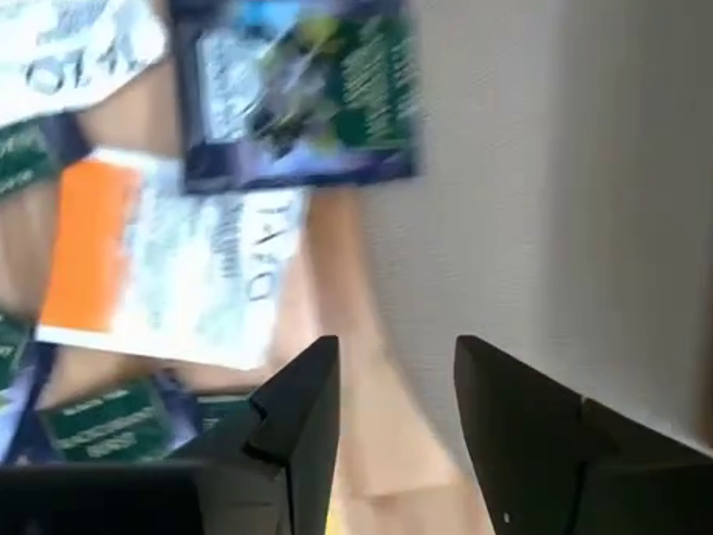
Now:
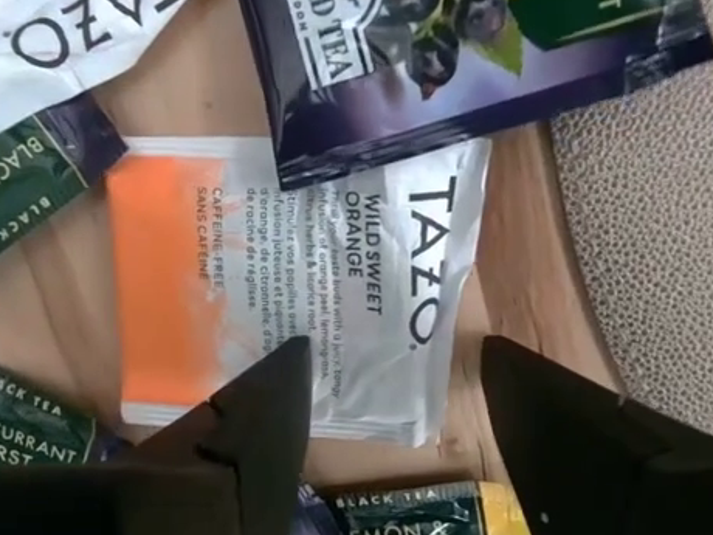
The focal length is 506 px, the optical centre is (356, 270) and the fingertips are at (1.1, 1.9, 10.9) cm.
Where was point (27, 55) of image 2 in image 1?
[34, 84]
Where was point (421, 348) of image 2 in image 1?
[256, 302]
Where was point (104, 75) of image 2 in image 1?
[82, 105]
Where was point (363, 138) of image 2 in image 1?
[235, 174]
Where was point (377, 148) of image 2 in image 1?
[242, 182]
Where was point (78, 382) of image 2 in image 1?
[21, 298]
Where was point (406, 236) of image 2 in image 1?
[253, 232]
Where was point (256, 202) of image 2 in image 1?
[163, 199]
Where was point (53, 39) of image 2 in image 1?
[53, 78]
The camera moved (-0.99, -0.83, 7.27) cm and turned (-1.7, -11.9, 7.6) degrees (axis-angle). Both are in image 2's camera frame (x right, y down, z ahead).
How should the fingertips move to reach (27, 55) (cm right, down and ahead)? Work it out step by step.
Same point in image 1: (34, 84)
Lens distortion: small
Without the rotation = (34, 84) rotated by (1.7, 11.9, -7.6) degrees = (144, 121)
Shift in x = 144 − 27 = 117 px
Pixels from centre = 144 − 356 = -212 px
Depth = (focal length × move right − pixels from centre × move ahead) ÷ shift = (506 × (-0.99) − (-212) × 7.27) ÷ 117 = (-500.94 − (-1541.24)) ÷ 117 = 1040.3 ÷ 117 = 8.9 cm
Right of the camera = (x − centre x) × depth ÷ focal length = (27 − 356) × 8.9 ÷ 506 = -5.8 cm
Down from the camera = (y − centre y) × depth ÷ focal length = (55 − 270) × 8.9 ÷ 506 = -3.8 cm
From the fingertips = (right, down, depth) − fingertips = (-5.8, -3.8, 8.9) − (1.1, 1.9, 10.9) = (-6.9, -5.7, -2.0) cm
Between the fingers? no
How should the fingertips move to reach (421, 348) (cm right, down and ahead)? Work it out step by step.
Same point in image 1: (256, 302)
Lens distortion: small
Without the rotation = (256, 302) rotated by (1.7, 11.9, -7.6) degrees = (366, 292)
Shift in y = 292 − 348 = -56 px
Pixels from centre = 292 − 270 = 22 px
Depth = (focal length × move down − pixels from centre × move ahead) ÷ shift = (506 × (-0.83) − 22 × 7.27) ÷ (-56) = (-419.98 − 159.94) ÷ (-56) = -579.92 ÷ (-56) = 10.4 cm
Right of the camera = (x − centre x) × depth ÷ focal length = (421 − 356) × 10.4 ÷ 506 = 1.3 cm
Down from the camera = (y − centre y) × depth ÷ focal length = (348 − 270) × 10.4 ÷ 506 = 1.6 cm
From the fingertips = (right, down, depth) − fingertips = (1.3, 1.6, 10.4) − (1.1, 1.9, 10.9) = (0.2, -0.3, -0.5) cm
Between the fingers? yes
